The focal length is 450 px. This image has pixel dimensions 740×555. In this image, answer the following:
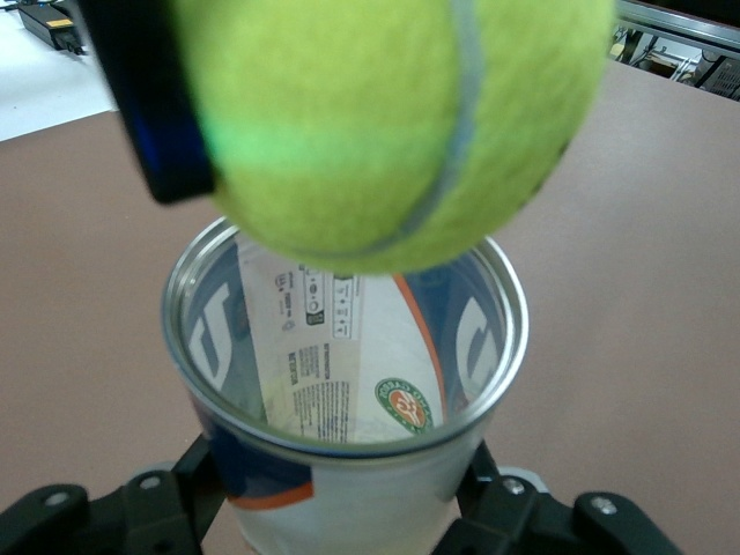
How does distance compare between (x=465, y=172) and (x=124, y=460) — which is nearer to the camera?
(x=465, y=172)

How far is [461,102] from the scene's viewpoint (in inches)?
2.48

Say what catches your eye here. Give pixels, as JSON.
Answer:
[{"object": "clear ball can", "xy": [347, 370]}]

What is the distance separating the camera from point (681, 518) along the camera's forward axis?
0.273m

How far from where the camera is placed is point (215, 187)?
7.4cm

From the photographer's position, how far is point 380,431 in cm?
18.8

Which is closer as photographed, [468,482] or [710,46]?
[468,482]

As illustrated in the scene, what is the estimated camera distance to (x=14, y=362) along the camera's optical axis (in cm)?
29.1

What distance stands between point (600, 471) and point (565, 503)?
36mm

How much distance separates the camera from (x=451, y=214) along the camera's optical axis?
0.073 m

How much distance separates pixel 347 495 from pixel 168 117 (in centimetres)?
7.8

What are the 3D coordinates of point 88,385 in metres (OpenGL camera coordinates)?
(-0.184, -0.067, -0.287)

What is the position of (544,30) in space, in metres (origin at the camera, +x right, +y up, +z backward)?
(0.023, 0.034, -0.060)

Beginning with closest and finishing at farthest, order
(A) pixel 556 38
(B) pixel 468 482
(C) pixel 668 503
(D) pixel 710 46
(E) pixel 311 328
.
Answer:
(A) pixel 556 38 → (B) pixel 468 482 → (E) pixel 311 328 → (C) pixel 668 503 → (D) pixel 710 46

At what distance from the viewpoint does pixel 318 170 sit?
0.066 meters

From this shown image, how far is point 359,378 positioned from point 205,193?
0.112 meters

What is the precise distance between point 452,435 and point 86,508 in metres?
0.088

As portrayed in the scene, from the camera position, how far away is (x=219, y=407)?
0.088 m
